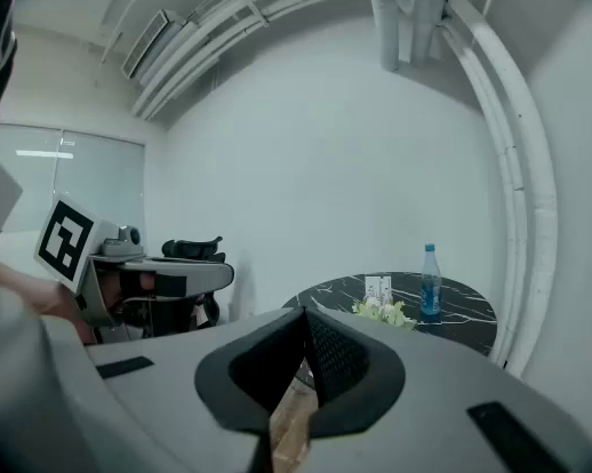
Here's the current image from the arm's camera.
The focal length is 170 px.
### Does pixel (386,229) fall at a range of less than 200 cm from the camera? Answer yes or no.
Yes

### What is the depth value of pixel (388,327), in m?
0.082 m

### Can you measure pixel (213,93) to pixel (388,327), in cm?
235.0 cm

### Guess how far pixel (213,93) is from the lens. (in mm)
1465 mm

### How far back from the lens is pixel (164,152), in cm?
204.2 cm

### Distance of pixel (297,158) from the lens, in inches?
43.4 in

